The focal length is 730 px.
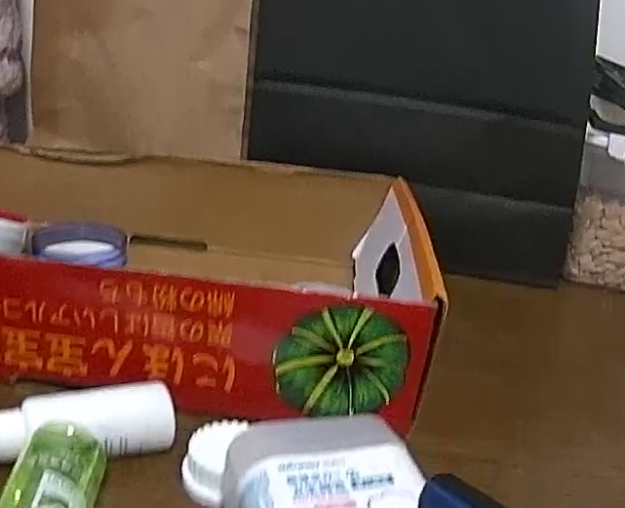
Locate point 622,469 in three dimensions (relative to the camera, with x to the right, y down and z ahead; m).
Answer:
(0.154, 0.100, 0.319)

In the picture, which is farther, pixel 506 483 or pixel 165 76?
pixel 165 76

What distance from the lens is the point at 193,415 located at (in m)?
0.320

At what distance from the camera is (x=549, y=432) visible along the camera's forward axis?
1.134 ft

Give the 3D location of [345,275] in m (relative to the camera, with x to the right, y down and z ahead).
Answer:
(0.023, 0.015, 0.511)

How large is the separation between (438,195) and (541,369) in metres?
0.170

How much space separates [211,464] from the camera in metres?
0.264

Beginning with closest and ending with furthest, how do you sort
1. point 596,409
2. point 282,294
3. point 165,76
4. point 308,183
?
point 282,294 → point 596,409 → point 308,183 → point 165,76

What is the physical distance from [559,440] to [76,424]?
0.231m

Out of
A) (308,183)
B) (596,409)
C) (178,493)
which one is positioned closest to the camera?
(178,493)

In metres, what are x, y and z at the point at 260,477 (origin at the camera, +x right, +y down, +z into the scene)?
(-0.015, 0.070, 0.221)

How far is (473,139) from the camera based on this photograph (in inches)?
20.48

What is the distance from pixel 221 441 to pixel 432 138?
1.042 feet

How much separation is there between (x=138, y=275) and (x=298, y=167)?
0.232 m

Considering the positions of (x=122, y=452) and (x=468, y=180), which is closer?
(x=122, y=452)

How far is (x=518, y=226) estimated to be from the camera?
0.535 m

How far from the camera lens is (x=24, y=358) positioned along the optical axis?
0.314 meters

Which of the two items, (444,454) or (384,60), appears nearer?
(444,454)

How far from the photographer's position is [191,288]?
0.298 m

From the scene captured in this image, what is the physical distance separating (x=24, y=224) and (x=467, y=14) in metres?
0.335

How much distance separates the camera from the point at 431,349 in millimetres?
308

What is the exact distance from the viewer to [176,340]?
30.7cm

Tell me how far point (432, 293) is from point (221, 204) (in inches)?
9.61
